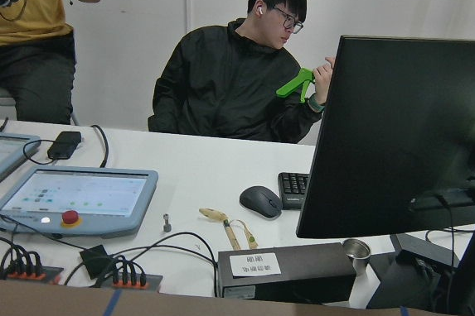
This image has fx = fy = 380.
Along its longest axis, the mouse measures 9.8cm.
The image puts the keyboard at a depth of 94.9cm.
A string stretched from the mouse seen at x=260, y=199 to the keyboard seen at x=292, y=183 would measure 11.9cm.
